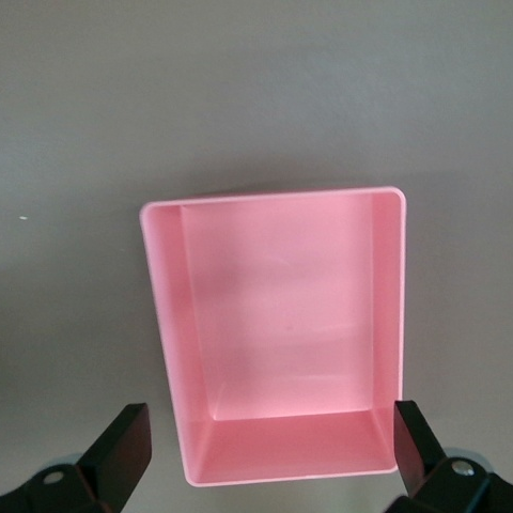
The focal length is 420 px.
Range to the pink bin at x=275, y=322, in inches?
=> 20.2
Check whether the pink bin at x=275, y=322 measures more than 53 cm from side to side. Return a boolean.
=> False
